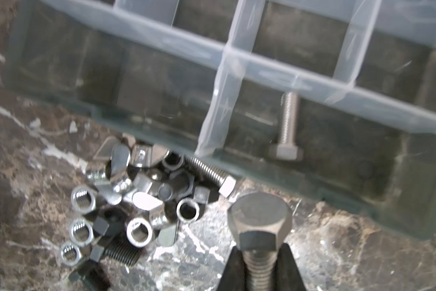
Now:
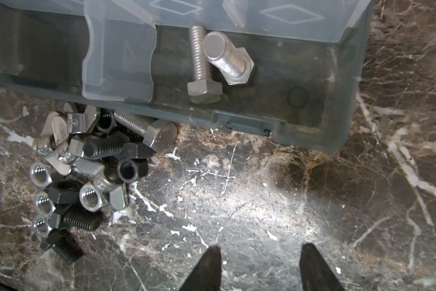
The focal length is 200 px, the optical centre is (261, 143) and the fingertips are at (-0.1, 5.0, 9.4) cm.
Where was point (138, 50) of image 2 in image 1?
[230, 103]
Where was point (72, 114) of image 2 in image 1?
[138, 145]
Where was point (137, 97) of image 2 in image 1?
[218, 146]
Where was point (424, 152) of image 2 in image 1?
out of view
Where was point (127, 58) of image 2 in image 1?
[223, 112]
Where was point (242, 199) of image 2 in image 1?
[298, 253]
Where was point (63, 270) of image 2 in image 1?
out of view
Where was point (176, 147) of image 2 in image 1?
[239, 193]
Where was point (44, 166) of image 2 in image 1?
[91, 191]
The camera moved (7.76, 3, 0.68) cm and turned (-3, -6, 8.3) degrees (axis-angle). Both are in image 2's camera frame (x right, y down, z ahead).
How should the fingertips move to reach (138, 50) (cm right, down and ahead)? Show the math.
In image 1: (230, 103)
Lens distortion: small
Without the rotation = (230, 103) rotated by (3, 6, -8.3) degrees = (245, 96)
Parallax in x = 245 - 138 = 107 px
Pixels from centre = 245 - 261 = -16 px
Depth = (focal length * move right - pixels from centre * move ahead) / parallax = (200 * 7.76 - (-16) * 0.68) / 107 = (1552 - (-10.88)) / 107 = 1562.88 / 107 = 14.6 cm
Right of the camera ~ -9.0 cm
Down from the camera ~ -6.4 cm
Offset = (right, down, depth) - fingertips = (-9.0, -6.4, 14.6) - (-0.1, 5.0, 9.4) = (-8.9, -11.4, 5.2) cm
Would the fingertips close on that exact spot? no
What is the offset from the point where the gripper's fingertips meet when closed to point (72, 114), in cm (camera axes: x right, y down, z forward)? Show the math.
In image 1: (138, 145)
Lens distortion: small
Without the rotation = (138, 145) rotated by (3, 6, -8.3) degrees = (166, 150)
Parallax in x = 166 - 72 = 94 px
Pixels from centre = 166 - 261 = -95 px
Depth = (focal length * move right - pixels from centre * move ahead) / parallax = (200 * 7.76 - (-95) * 0.68) / 94 = (1552 - (-64.6)) / 94 = 1616.6 / 94 = 17.2 cm
Right of the camera = (x - centre x) * depth / focal length = (72 - 261) * 17.2 / 200 = -16.3 cm
Down from the camera = (y - centre y) * depth / focal length = (114 - 143) * 17.2 / 200 = -2.5 cm
Offset = (right, down, depth) - fingertips = (-16.3, -2.5, 17.2) - (-0.1, 5.0, 9.4) = (-16.2, -7.5, 7.8) cm
Would the fingertips close on that exact spot? no
